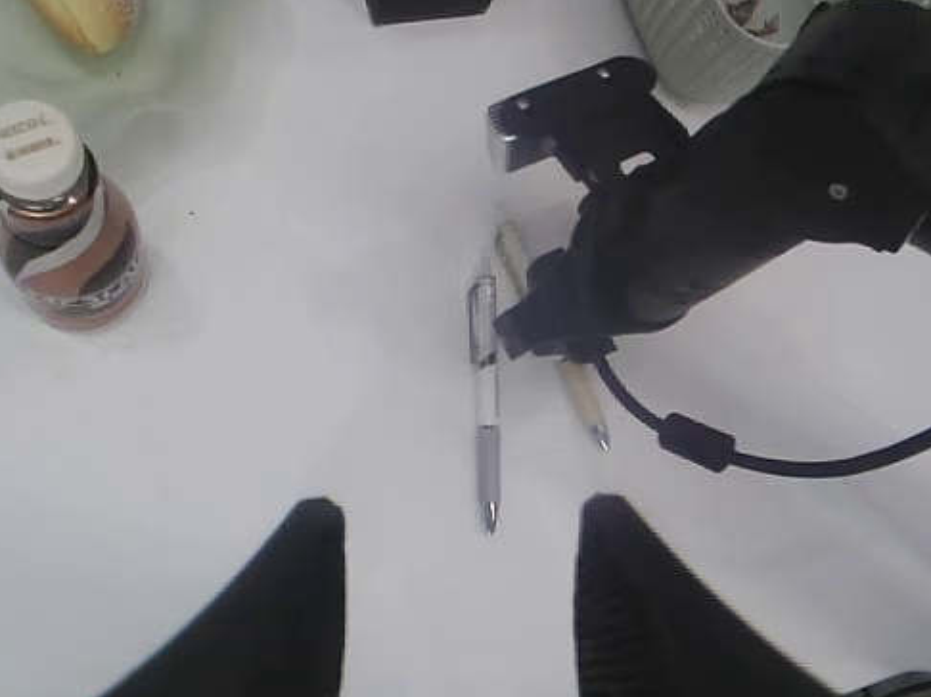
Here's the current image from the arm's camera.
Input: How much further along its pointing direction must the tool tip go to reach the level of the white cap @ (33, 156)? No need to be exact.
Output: 22 centimeters
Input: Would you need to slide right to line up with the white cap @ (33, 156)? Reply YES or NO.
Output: NO
